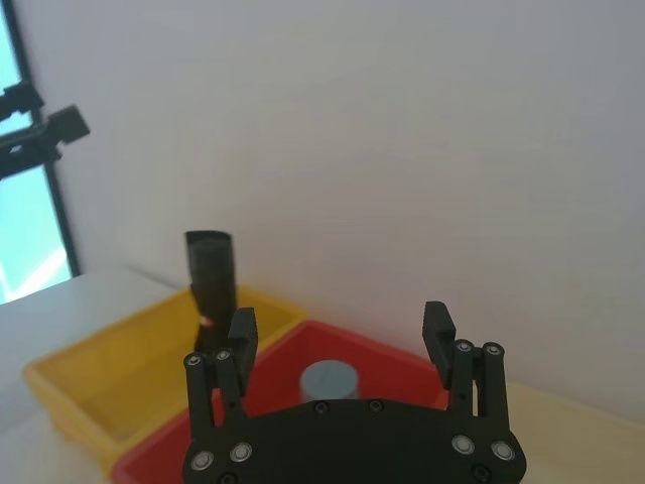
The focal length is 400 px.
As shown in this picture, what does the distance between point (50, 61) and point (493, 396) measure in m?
0.826

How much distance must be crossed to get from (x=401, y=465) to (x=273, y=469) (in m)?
0.032

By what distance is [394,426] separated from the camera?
0.358 ft

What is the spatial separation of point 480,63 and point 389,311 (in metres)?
0.256

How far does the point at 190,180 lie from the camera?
559mm

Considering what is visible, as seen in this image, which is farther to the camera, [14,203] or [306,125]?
[14,203]

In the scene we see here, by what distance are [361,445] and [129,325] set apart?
0.420 meters

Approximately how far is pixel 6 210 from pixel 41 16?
1.991 ft

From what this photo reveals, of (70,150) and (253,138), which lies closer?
(253,138)

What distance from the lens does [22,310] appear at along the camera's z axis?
1.932 ft

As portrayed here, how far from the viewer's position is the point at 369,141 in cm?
38.0

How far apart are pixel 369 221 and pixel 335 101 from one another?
0.124 meters

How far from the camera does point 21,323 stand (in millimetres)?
560

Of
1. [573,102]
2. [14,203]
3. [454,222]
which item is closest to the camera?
[573,102]

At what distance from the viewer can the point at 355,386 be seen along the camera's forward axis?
0.328 m

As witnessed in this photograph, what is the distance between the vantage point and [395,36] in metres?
0.327

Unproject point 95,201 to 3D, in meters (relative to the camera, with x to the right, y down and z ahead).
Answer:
(-0.431, -0.077, 0.740)

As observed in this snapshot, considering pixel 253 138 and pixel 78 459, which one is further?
pixel 253 138

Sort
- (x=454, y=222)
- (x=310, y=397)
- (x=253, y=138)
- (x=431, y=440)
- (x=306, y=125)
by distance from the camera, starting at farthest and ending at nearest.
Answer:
(x=253, y=138) > (x=306, y=125) > (x=454, y=222) > (x=310, y=397) > (x=431, y=440)

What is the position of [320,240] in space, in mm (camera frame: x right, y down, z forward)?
(-4, -2, 457)

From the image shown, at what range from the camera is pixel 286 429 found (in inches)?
4.30

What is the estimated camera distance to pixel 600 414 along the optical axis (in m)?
0.302

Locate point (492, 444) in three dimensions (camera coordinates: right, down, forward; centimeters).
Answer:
(4.4, 5.3, 10.3)
